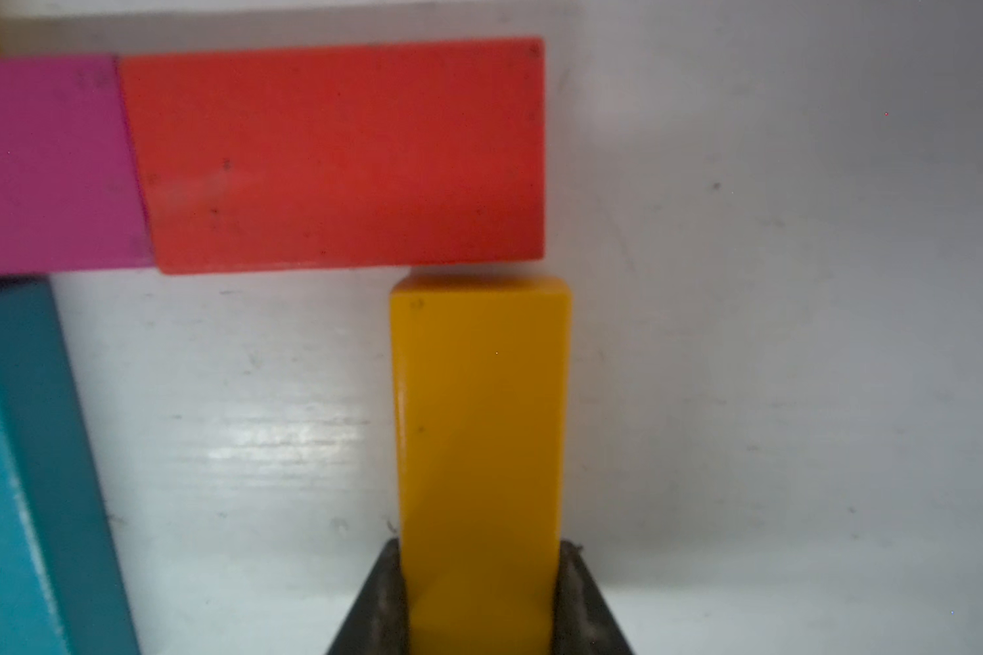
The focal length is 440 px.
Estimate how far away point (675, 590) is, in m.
0.100
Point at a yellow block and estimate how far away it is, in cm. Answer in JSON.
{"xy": [451, 472], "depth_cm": 7.6}
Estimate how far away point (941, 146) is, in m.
0.079
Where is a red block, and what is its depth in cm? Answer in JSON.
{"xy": [328, 155], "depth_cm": 6.7}
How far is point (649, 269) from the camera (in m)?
0.083
